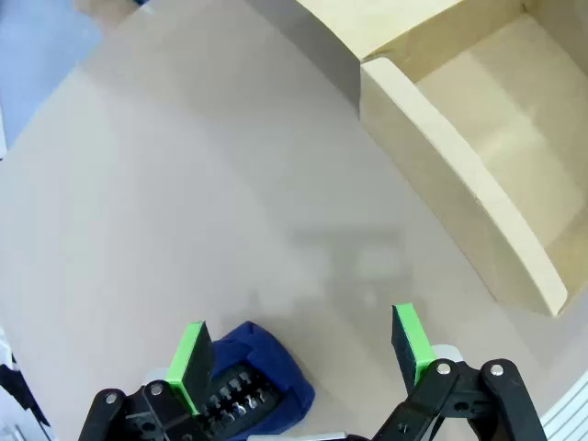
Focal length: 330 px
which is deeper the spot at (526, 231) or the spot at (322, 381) the spot at (322, 381)
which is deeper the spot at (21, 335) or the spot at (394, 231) the spot at (21, 335)
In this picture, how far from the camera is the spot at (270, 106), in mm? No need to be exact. 274 mm
